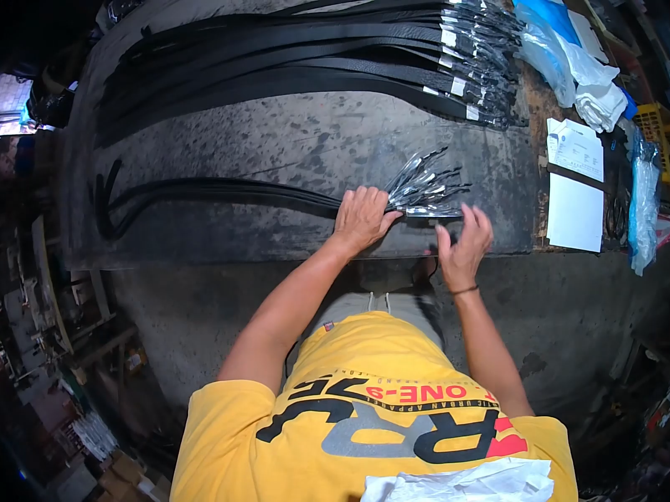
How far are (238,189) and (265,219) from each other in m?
0.10

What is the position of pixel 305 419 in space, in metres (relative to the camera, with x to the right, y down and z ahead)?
(-0.028, 0.146, 0.188)

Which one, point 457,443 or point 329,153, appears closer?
point 457,443

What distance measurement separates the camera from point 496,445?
0.487ft

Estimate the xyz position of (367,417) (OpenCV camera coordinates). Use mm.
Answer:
(27, 146, 190)

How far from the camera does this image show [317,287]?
0.40 m

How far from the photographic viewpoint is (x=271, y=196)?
539mm

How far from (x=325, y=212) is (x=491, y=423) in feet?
1.54

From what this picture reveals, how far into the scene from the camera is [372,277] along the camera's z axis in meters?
1.33

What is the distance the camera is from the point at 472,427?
0.17 meters

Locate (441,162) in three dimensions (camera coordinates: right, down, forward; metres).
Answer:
(0.214, -0.182, 0.469)

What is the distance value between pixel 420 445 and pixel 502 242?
0.46m

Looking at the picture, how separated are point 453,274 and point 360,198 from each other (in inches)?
8.38

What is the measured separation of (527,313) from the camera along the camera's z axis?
126.8cm

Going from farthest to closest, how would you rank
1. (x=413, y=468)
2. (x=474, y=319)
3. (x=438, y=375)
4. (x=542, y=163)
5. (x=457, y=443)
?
(x=542, y=163)
(x=474, y=319)
(x=438, y=375)
(x=457, y=443)
(x=413, y=468)

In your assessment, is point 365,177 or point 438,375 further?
point 365,177

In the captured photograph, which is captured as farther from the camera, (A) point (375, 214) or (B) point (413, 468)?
(A) point (375, 214)

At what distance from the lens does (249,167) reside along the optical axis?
53.7 cm

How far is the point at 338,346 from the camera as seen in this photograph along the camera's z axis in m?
0.36

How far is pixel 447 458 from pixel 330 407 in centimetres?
11.5

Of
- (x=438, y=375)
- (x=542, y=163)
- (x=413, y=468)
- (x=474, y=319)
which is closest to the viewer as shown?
(x=413, y=468)

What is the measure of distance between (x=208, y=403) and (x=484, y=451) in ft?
0.90

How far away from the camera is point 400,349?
0.32m
